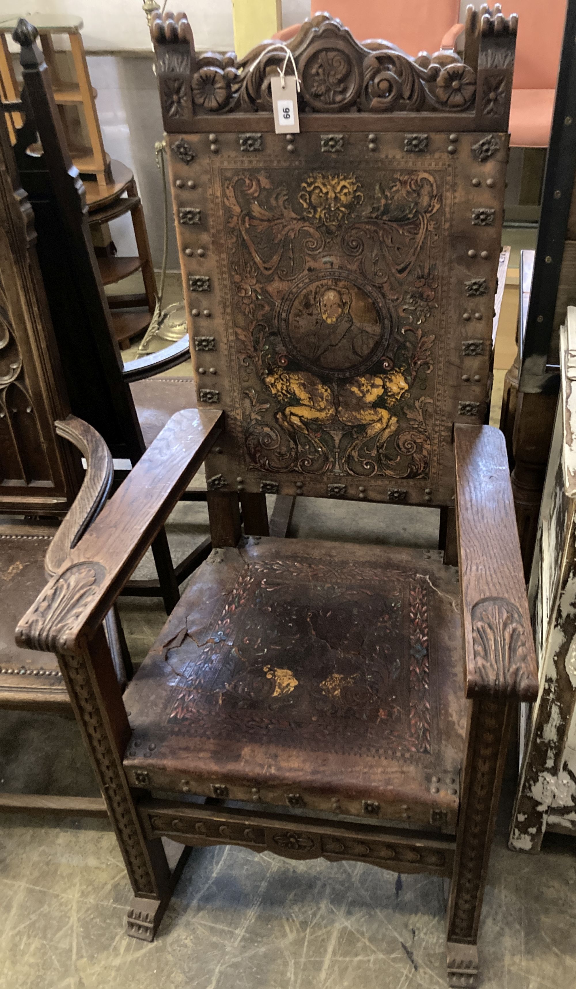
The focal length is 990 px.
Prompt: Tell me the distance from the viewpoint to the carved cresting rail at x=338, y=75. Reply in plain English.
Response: Approximately 5.1 ft.

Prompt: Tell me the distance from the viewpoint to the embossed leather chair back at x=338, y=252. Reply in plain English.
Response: Approximately 5.4 ft.

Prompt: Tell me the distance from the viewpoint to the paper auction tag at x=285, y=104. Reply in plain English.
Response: Approximately 5.1 ft.

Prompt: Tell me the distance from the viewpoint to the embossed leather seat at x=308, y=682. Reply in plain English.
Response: Approximately 5.5 ft.

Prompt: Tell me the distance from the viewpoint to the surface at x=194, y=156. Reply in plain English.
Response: Approximately 5.4 ft.

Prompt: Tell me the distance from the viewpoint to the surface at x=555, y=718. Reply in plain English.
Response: Approximately 5.6 ft.

